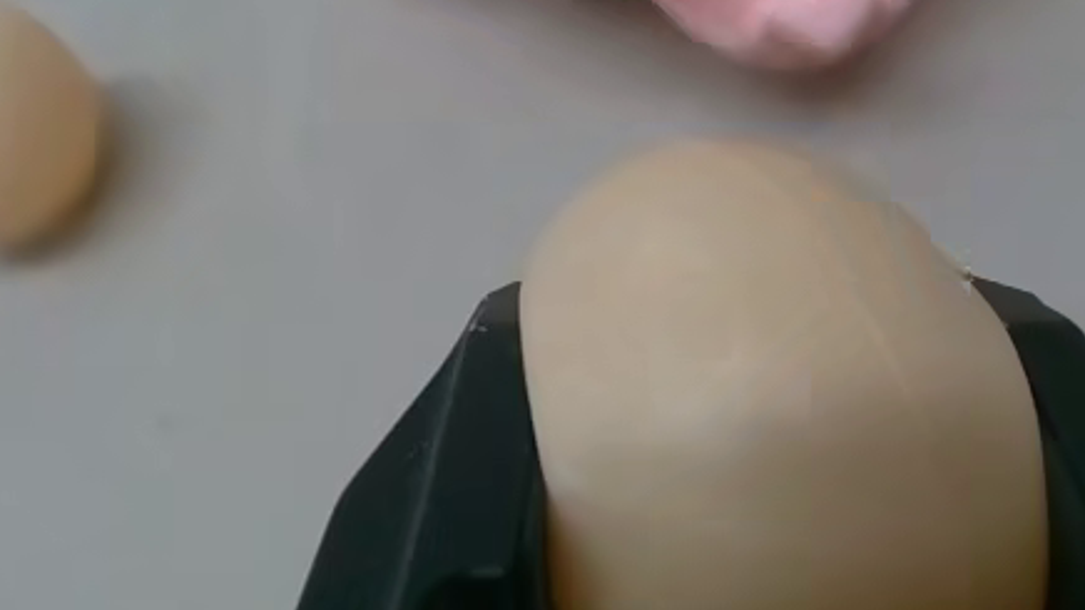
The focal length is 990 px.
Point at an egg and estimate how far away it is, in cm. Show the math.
Position in the image: (782, 404)
Edge pixels: (548, 487), (1036, 425)
Size in pixels = √((1036 - 548)² + (487 - 425)²) = 492 px
True size ≈ 3.4 cm
Distance from the camera = focal length · true size / size in pixels = 990 · 3.4 / 492 = 6.8 cm
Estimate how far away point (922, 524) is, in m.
0.063
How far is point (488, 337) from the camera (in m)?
0.078
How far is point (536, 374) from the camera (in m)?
0.072
